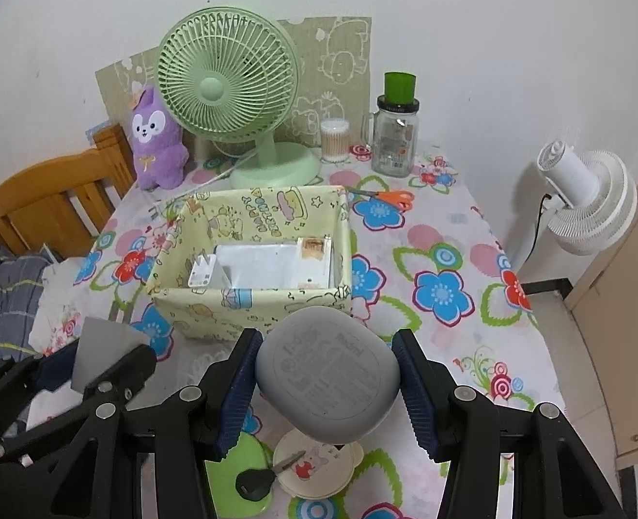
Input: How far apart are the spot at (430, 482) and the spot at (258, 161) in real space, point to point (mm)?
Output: about 554 mm
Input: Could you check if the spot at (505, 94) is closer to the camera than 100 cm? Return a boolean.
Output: true
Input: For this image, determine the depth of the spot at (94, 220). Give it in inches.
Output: about 27.4 in
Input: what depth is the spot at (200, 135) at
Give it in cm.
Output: about 41.1 cm
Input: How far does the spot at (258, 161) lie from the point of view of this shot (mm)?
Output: about 534 mm
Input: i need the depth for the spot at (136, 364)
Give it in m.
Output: about 0.125 m
